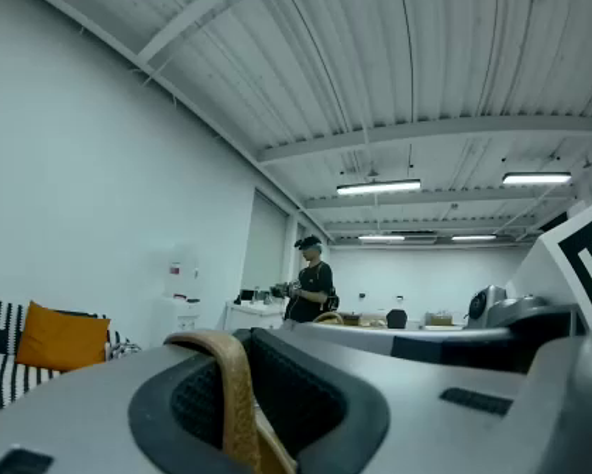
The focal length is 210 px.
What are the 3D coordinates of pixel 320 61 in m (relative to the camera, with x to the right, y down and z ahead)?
(0.283, -1.537, 1.585)

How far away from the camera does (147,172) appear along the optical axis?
1572mm

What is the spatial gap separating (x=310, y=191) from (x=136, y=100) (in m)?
3.40

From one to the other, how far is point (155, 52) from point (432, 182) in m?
4.27

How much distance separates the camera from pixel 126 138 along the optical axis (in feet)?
4.42

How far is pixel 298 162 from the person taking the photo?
3290 mm

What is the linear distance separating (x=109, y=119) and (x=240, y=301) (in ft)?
8.33

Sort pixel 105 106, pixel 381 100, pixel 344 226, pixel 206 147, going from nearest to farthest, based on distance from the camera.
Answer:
pixel 105 106 → pixel 381 100 → pixel 206 147 → pixel 344 226

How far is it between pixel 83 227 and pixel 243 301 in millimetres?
2162

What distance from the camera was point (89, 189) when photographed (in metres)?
1.11

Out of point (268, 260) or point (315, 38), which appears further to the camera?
point (268, 260)

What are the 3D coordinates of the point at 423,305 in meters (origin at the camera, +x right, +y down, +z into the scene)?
(3.562, 1.871, 5.593)

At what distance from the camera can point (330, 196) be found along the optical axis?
4.50 metres

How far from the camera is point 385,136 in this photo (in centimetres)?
231.7

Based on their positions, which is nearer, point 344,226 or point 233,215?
point 233,215

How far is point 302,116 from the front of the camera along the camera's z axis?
7.480 feet

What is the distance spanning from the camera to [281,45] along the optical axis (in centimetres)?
144.0

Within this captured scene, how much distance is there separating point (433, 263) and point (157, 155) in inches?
263.52

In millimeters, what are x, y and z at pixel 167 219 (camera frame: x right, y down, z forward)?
(-1224, -165, 1793)

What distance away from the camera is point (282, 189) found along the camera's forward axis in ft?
12.51

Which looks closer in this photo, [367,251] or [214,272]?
[214,272]

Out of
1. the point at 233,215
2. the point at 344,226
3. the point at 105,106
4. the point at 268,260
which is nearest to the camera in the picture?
the point at 105,106

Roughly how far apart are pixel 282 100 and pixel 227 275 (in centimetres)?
219.8
